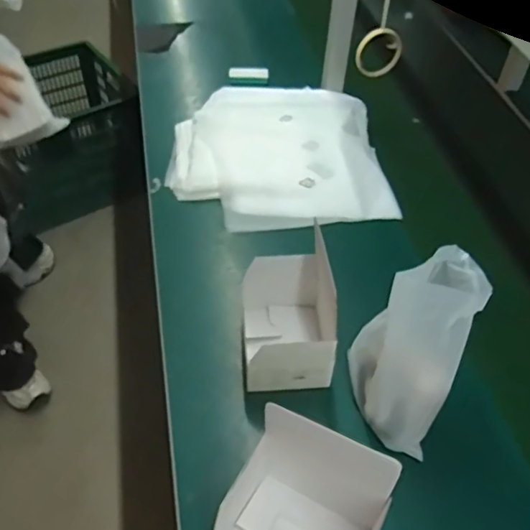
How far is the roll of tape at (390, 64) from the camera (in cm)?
103.5
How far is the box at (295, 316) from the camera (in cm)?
79.9
